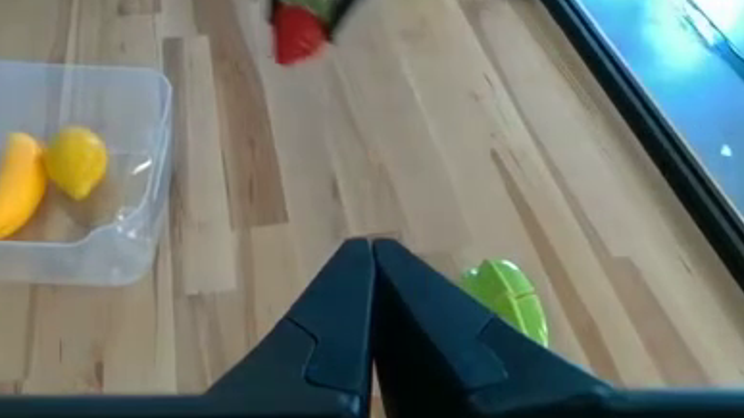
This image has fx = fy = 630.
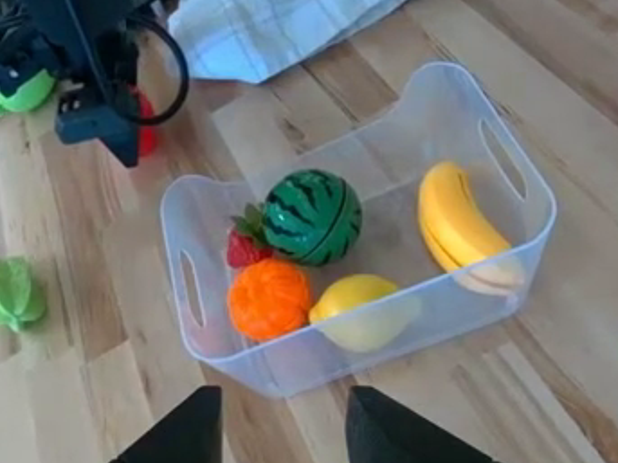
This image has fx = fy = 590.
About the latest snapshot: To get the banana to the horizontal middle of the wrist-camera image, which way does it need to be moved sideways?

left

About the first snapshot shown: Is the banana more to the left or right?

left

